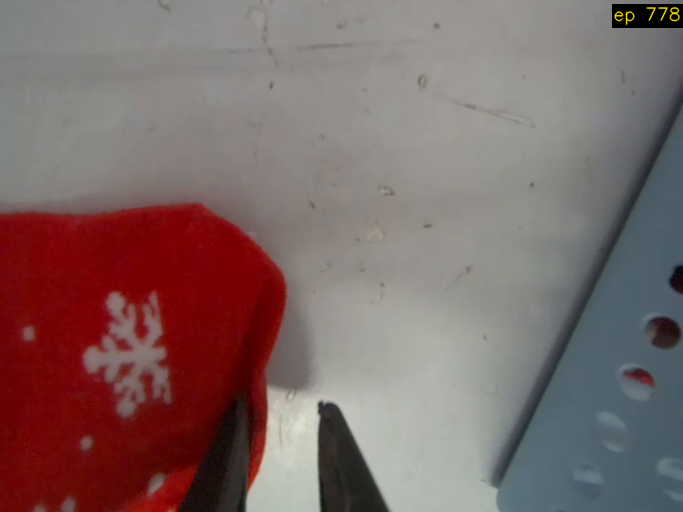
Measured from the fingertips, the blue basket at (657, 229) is 0.116 metres away.
